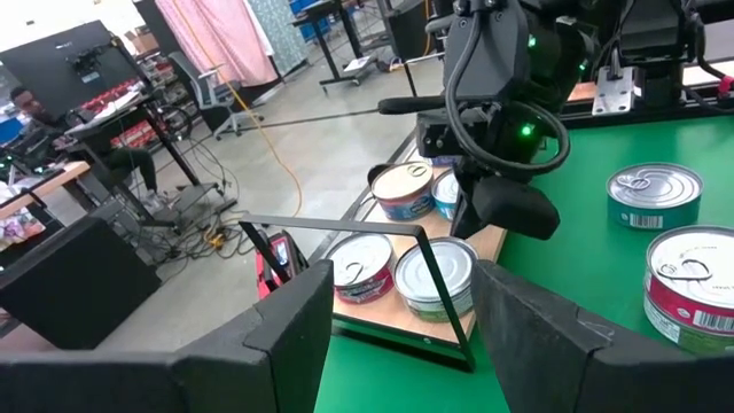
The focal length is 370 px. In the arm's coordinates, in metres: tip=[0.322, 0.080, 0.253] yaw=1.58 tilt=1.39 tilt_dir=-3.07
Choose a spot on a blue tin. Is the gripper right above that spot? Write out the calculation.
Blue tin: at (401, 185)
Spot straight below the gripper: below the image
Error right in the image ~ -0.022 m
Error up in the image ~ 0.355 m
Image right, in the arm's axes = (cos(yaw), sin(yaw)) = (cos(1.58), sin(1.58)) = (-0.009, 1.000)
Image up, in the arm's axes = (-sin(yaw), cos(yaw)) = (-1.000, -0.009)
Move = error right * image right + error up * image up = -0.022 * (-0.009, 1.000) + 0.355 * (-1.000, -0.009) = (-0.355, -0.025) m
New position = tip + move = (0.322, 0.080) + (-0.355, -0.025) = (-0.033, 0.055) m
Length of the move = sqrt((-0.355)**2 + (-0.025)**2) = 0.356 m
Lined up (within 0.02 m)? 0.356 >= 0.02, so no
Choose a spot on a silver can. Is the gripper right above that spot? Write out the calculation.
Silver can: at (362, 257)
Spot straight below the gripper: below the image
Error right in the image ~ -0.080 m
Error up in the image ~ 0.248 m
Image right, in the arm's axes = (cos(yaw), sin(yaw)) = (cos(1.58), sin(1.58)) = (-0.009, 1.000)
Image up, in the arm's axes = (-sin(yaw), cos(yaw)) = (-1.000, -0.009)
Move = error right * image right + error up * image up = -0.080 * (-0.009, 1.000) + 0.248 * (-1.000, -0.009) = (-0.247, -0.082) m
New position = tip + move = (0.322, 0.080) + (-0.247, -0.082) = (0.075, -0.002) m
Length of the move = sqrt((-0.247)**2 + (-0.082)**2) = 0.260 m
Lined up (within 0.02 m)? 0.260 >= 0.02, so no
